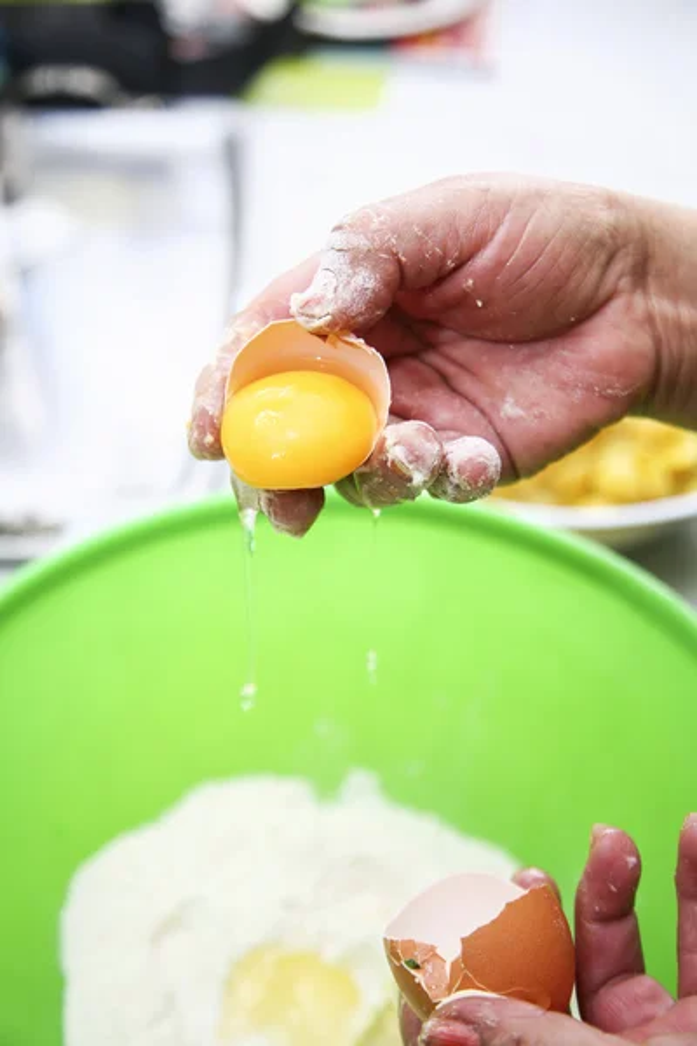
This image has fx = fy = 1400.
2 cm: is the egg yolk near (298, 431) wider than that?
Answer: yes
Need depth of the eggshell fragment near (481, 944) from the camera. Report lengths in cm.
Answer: 33.5 cm
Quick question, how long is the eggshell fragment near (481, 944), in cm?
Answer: 4.5 cm
